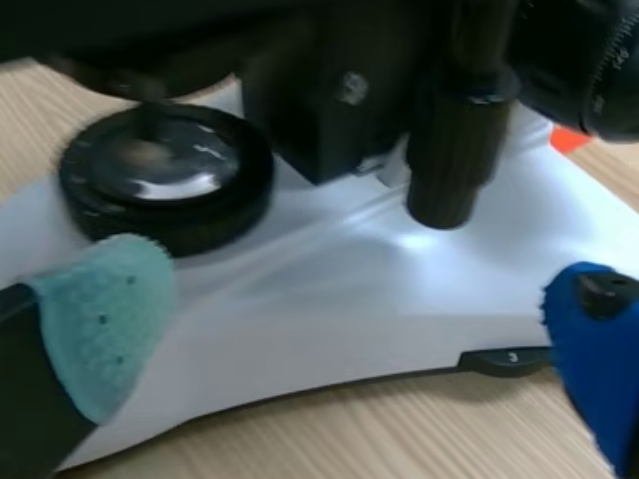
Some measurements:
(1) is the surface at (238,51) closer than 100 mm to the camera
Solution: no
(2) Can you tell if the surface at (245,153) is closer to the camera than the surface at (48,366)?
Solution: no
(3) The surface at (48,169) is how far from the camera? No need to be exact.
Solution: Depth: 343 mm.
